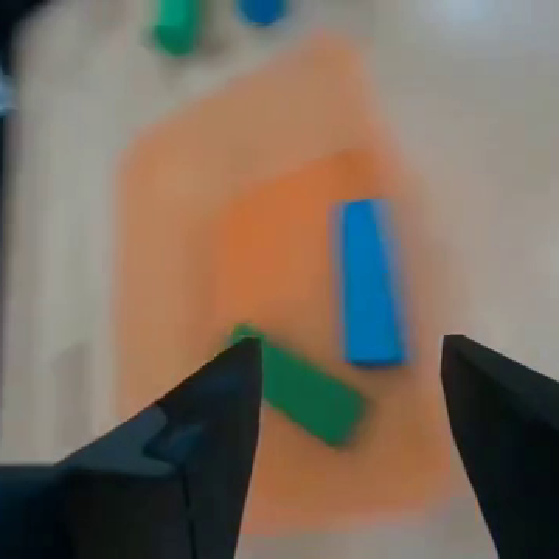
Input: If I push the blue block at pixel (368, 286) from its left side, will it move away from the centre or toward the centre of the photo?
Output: away from the centre
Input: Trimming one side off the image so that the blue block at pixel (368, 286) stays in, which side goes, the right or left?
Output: left
